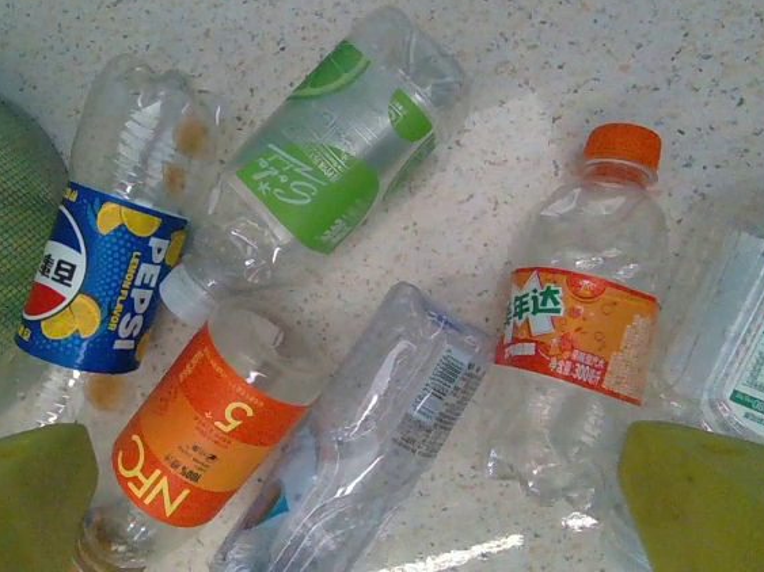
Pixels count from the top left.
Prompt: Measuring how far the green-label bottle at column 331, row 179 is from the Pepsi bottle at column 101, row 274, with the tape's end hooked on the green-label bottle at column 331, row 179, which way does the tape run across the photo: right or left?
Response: left

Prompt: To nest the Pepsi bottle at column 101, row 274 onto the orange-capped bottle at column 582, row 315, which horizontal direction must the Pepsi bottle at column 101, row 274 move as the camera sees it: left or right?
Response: right

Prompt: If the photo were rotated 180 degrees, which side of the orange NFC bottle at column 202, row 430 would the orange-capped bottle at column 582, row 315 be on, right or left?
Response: left

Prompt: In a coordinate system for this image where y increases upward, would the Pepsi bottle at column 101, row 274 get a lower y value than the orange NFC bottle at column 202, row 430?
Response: no

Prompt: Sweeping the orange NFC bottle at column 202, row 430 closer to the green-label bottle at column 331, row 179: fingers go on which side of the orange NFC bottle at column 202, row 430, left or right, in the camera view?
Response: left

